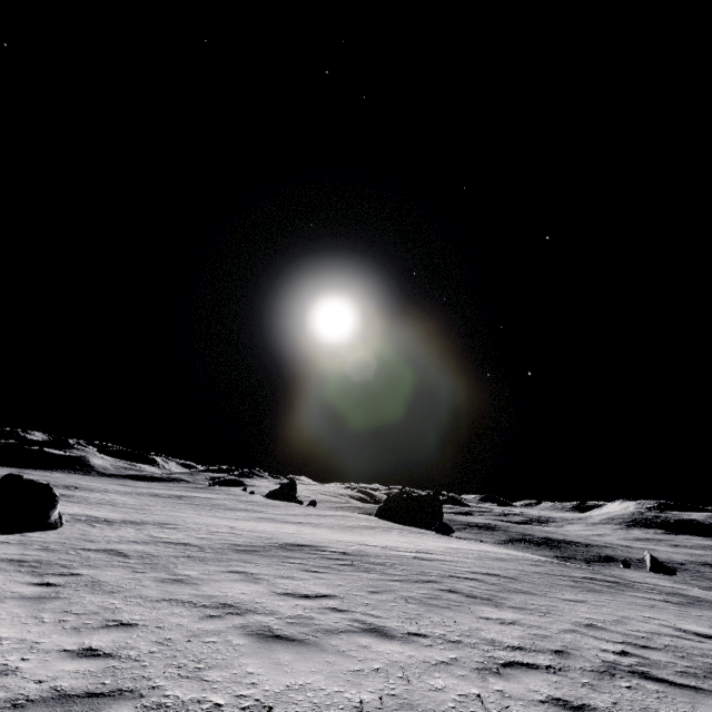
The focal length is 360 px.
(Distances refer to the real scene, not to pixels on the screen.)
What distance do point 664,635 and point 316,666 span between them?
8.17 meters

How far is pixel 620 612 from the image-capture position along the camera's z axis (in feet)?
31.4

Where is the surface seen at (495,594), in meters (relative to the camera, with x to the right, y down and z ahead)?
(3.84, 6.56, 9.78)

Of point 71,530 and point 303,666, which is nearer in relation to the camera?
point 303,666

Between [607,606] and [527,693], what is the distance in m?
8.23

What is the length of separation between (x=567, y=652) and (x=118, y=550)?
42.8 feet

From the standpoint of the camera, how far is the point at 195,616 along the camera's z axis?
234 inches

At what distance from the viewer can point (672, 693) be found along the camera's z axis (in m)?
4.83

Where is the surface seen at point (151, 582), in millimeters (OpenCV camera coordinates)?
(-4556, 5053, 7945)

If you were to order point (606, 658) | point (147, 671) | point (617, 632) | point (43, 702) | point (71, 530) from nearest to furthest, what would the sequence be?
point (43, 702), point (147, 671), point (606, 658), point (617, 632), point (71, 530)

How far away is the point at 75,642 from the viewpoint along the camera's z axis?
4.64 m

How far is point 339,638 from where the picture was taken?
5.60m

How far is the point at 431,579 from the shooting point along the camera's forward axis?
1103 centimetres

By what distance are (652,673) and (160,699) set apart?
6.95 metres

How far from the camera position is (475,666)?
498 cm

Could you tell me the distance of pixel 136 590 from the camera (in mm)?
7242

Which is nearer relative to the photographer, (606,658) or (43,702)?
(43,702)

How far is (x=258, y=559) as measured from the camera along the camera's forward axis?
1230 cm

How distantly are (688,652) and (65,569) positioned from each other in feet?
44.1

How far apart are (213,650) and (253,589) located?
11.6 feet

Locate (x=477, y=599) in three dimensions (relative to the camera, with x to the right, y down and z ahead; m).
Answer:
(3.11, 6.20, 9.08)

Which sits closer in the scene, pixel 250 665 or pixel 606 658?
pixel 250 665

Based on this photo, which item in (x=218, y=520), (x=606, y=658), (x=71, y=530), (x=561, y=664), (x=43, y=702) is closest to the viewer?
(x=43, y=702)
